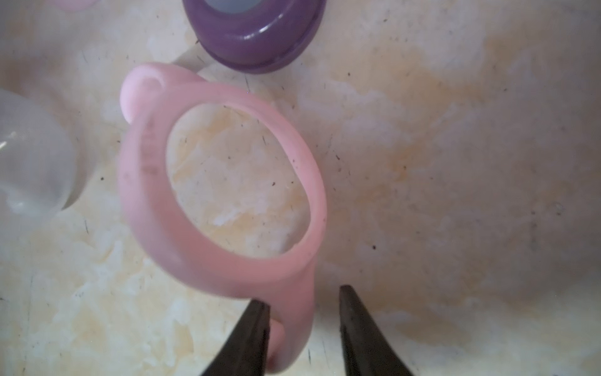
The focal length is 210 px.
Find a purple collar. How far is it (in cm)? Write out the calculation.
Location: (254, 39)
Opposite edges: (196, 36), (313, 36)
Size in the image = 313 - 196 = 117 px
Actual size ~ 5.4 cm
Depth = focal length * actual size / size in the image = 210 * 5.4 / 117 = 9.7 cm
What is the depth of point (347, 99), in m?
0.10
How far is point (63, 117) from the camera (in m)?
0.14
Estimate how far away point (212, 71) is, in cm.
11.3
